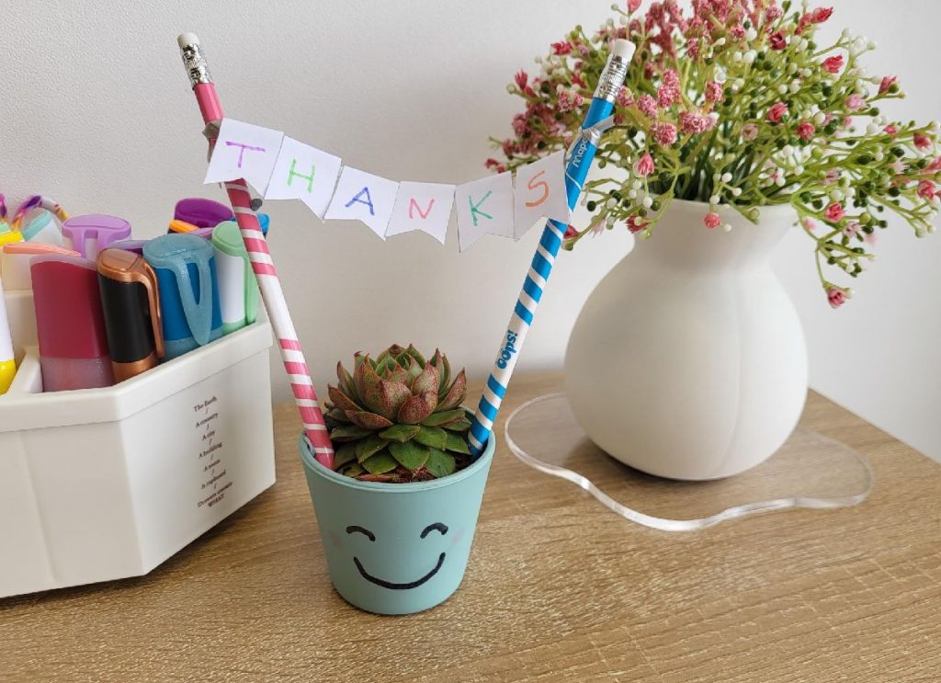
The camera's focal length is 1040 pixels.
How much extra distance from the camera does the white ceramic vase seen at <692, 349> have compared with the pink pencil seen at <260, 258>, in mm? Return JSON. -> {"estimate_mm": 72}
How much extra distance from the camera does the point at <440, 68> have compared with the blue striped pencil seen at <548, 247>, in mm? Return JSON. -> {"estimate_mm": 121}
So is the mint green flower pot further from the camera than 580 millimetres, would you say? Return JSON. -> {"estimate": false}
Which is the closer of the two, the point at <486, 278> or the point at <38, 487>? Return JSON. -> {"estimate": "point at <38, 487>"}
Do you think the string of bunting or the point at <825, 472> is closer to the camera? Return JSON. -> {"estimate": "string of bunting"}
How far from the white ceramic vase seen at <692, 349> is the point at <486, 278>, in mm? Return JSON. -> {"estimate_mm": 141}
